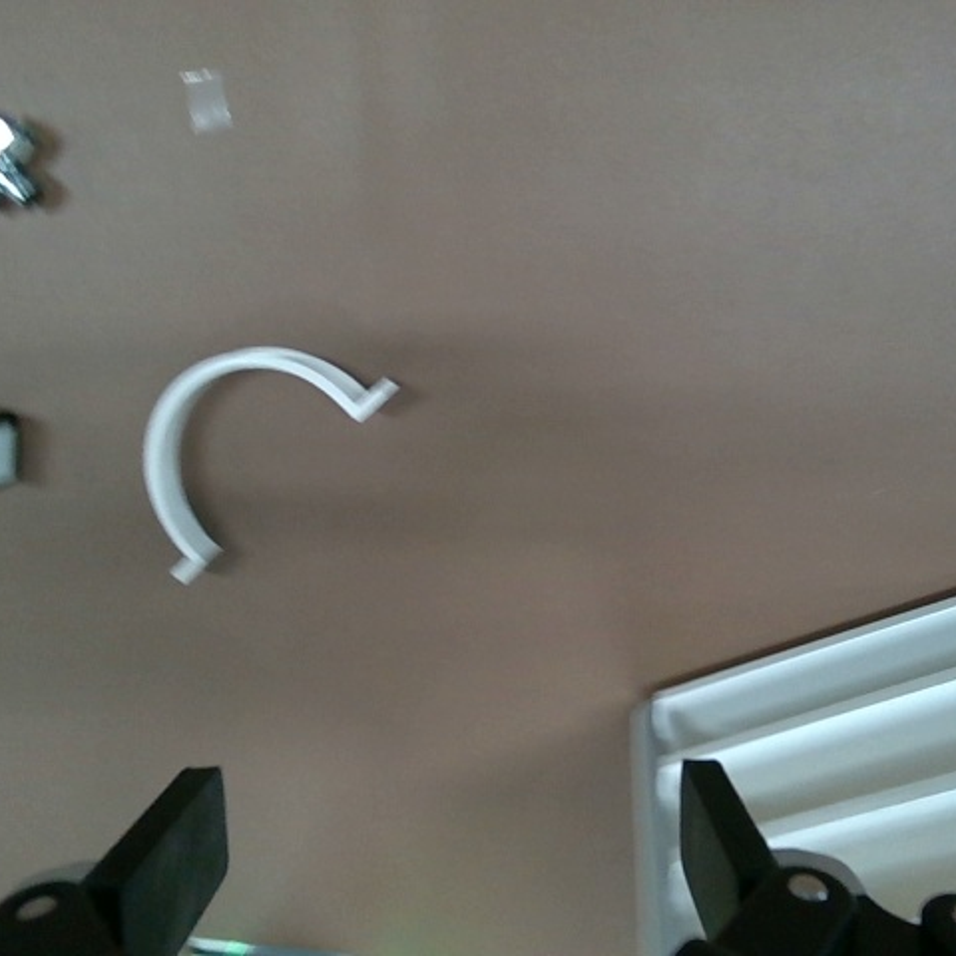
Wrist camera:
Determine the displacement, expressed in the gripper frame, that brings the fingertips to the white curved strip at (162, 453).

21.0 centimetres left, 5.5 centimetres up and 33.2 centimetres forward

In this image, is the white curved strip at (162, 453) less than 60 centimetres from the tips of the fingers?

yep

